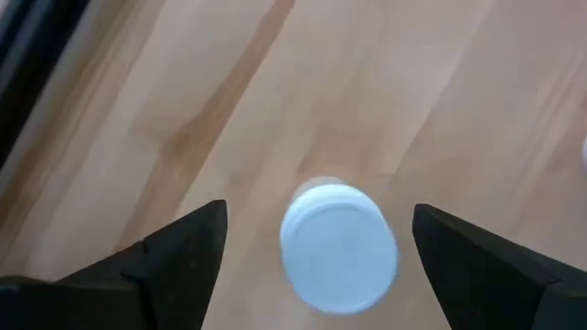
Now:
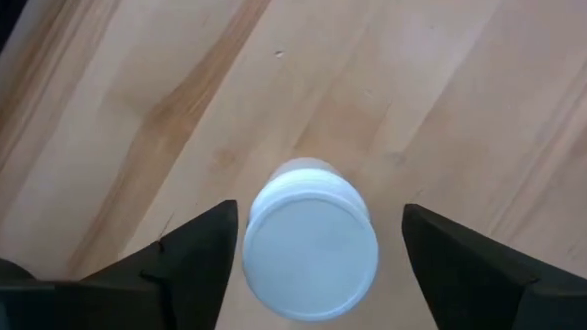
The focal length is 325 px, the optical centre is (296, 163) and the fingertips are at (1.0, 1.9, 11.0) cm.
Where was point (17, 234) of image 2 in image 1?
[49, 258]
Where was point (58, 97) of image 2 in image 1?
[89, 130]
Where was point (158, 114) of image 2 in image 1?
[177, 141]
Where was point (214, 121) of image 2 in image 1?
[226, 147]
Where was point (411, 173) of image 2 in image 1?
[407, 189]
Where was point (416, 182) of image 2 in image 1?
[413, 197]
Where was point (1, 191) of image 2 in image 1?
[34, 221]
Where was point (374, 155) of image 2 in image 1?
[370, 175]
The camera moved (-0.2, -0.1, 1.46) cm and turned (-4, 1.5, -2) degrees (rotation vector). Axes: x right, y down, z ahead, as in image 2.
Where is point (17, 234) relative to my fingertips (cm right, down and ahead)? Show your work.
Match in image 1: (49, 258)
Lens distortion: small
With the camera's turn undone = (49, 258) rotated by (4, -1.5, 2) degrees = (37, 227)
Shift in x = 37 - 17 = 20 px
Pixels from centre = 37 - 296 = -259 px
Depth = (focal length × move right - pixels from centre × move ahead) / shift = (325 × (-0.2) - (-259) × 1.46) / 20 = (-65 - (-378.14)) / 20 = 313.14 / 20 = 15.7 cm
Right of the camera ≈ -13.7 cm
Down from the camera ≈ 3.5 cm
From the fingertips = (right, down, depth) - fingertips = (-13.7, 3.5, 15.7) - (1.0, 1.9, 11.0) = (-14.7, 1.6, 4.7) cm
Between the fingers? no
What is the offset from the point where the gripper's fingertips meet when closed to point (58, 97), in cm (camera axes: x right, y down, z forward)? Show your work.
Match in image 1: (89, 130)
Lens distortion: small, but the parallax is too slight for a reliable depth
Depth by eye ≈ 14.7 cm
Right of the camera = (x - centre x) × depth / focal length = (58 - 296) × 14.7 / 325 = -10.8 cm
Down from the camera = (y - centre y) × depth / focal length = (97 - 163) × 14.7 / 325 = -3.0 cm
From the fingertips = (right, down, depth) - fingertips = (-10.8, -3.0, 14.7) - (1.0, 1.9, 11.0) = (-11.8, -4.9, 3.7) cm
Between the fingers? no
